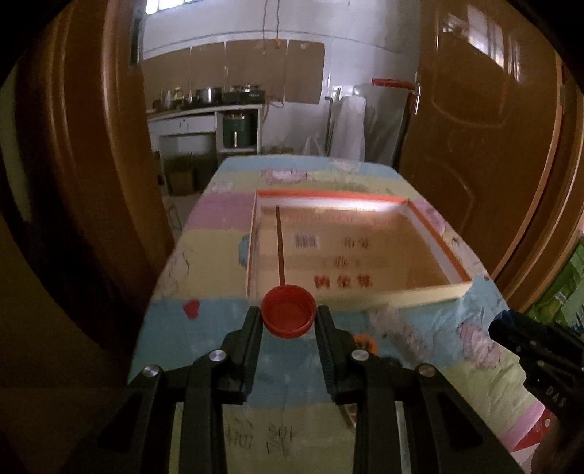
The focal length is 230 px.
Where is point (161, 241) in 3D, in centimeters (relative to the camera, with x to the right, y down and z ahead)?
(-17.7, -1.8, 27.3)

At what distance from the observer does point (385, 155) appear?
133.8 cm

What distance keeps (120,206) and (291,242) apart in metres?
0.226

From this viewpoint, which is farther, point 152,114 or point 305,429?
point 152,114

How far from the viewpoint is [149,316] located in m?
0.210

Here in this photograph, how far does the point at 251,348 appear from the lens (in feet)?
0.272

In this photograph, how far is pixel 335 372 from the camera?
69 millimetres

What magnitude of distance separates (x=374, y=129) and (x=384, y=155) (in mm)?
303

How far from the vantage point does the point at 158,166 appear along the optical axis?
5.122 ft

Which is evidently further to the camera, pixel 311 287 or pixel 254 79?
pixel 254 79

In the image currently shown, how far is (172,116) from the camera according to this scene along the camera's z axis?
127.1 centimetres

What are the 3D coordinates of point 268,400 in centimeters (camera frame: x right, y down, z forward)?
(-1.8, 12.6, 16.3)

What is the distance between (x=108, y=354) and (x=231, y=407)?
0.453 feet

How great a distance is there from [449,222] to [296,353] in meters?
0.819

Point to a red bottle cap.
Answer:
(288, 312)

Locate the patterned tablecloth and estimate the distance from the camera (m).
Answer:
(226, 233), 0.328 m

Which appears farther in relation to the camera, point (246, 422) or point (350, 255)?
point (350, 255)

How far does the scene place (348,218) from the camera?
14.71 inches

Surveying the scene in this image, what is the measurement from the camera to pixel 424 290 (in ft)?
0.730
